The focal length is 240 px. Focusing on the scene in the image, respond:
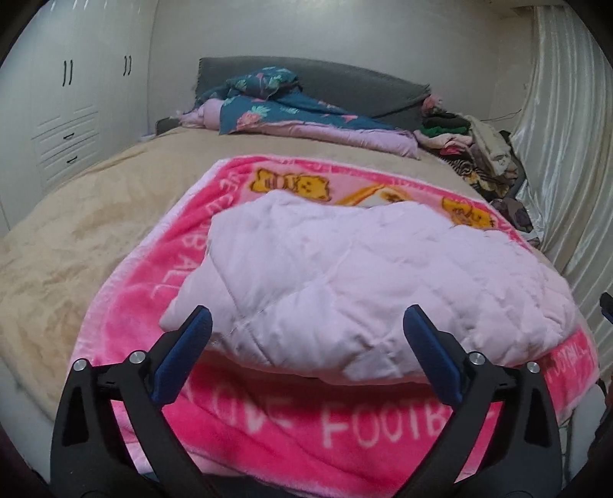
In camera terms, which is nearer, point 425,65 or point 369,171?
point 369,171

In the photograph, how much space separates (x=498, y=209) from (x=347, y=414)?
6.016 feet

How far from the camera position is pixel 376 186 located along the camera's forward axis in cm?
66.3

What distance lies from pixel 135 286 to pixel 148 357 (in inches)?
9.78

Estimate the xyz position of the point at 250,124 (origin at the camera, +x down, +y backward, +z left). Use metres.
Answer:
(-0.646, -1.157, 0.307)

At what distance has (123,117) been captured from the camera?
1527 mm

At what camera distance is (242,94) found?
1.271 m

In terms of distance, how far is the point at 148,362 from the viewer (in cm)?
6.1

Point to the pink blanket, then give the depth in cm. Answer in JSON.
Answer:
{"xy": [268, 421], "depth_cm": 15.8}

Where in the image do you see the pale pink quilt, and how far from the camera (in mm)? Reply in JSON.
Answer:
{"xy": [364, 276], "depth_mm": 190}

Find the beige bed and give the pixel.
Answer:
(96,230)

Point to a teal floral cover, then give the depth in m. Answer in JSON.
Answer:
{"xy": [276, 104], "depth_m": 1.250}

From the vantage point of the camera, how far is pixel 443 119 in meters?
1.456

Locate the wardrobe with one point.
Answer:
(77,96)

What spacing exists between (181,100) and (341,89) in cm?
158.1

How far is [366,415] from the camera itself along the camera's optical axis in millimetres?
175

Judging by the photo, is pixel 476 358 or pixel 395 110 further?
pixel 395 110

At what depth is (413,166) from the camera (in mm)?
1070

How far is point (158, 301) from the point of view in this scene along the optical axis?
0.234m

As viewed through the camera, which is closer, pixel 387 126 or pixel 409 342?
pixel 409 342

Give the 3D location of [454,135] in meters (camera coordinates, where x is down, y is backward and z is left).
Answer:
(-0.808, -1.387, -1.134)

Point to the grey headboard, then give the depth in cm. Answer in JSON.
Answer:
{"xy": [345, 84], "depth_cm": 165.8}

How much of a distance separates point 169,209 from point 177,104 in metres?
2.209
